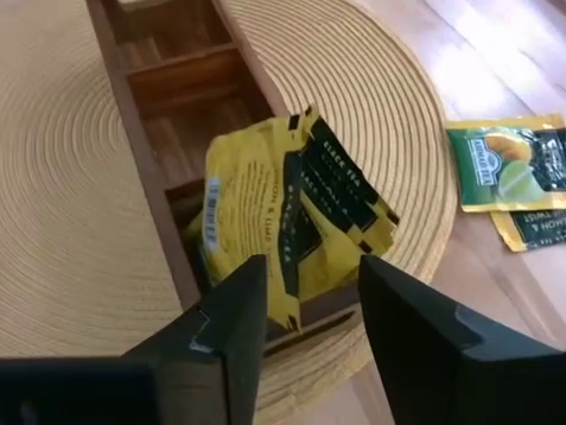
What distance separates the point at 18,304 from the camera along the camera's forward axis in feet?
0.62

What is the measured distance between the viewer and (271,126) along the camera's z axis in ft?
0.48

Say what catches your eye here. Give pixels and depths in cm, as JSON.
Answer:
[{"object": "round woven mat", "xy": [13, 201], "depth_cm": 21.6}, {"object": "table", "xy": [538, 293], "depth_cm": 21.1}, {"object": "wooden tray", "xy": [161, 70], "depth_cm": 21.3}, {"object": "yellow-green sachet", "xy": [284, 213], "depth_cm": 12.2}]

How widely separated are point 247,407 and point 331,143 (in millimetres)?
102

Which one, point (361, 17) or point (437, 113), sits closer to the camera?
point (437, 113)

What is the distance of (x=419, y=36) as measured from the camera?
30.7 cm

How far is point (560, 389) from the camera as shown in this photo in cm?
4.1

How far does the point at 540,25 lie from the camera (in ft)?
1.07

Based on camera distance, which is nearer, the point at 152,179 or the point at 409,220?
the point at 152,179

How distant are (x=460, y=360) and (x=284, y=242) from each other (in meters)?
0.07

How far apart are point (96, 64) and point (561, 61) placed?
356 millimetres

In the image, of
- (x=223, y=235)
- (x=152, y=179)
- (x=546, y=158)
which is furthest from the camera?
(x=546, y=158)

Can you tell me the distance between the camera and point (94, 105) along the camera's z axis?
0.25m

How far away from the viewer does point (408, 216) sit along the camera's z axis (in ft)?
0.75

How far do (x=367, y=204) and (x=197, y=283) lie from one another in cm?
7.3

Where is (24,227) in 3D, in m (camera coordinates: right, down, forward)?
(-0.141, 0.008, 0.209)

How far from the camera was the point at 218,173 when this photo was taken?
15.5cm

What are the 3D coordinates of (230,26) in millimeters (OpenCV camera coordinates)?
(-31, -110, 228)
